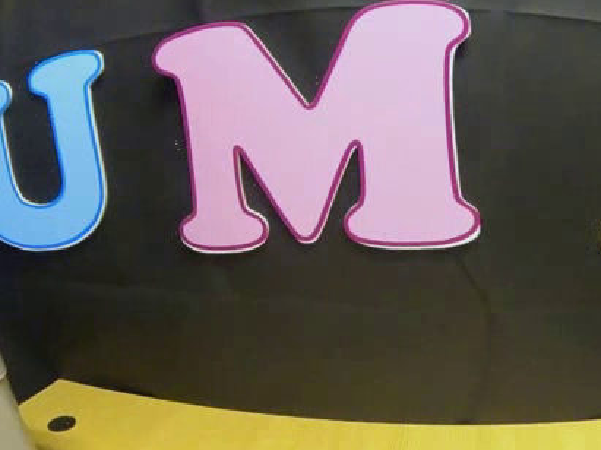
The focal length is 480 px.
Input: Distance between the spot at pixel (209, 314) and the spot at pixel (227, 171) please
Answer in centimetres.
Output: 22.1
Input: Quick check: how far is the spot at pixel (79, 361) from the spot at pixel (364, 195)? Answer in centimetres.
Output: 58.6
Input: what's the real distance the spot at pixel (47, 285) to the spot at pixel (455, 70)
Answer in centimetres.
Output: 65.8
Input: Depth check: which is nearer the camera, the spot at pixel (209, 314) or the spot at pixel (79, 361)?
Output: spot at pixel (209, 314)
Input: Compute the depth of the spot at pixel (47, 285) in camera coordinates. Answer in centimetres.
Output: 64.7
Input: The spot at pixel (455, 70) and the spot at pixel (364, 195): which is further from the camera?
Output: spot at pixel (364, 195)
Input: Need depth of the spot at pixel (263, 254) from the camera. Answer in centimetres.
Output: 53.3
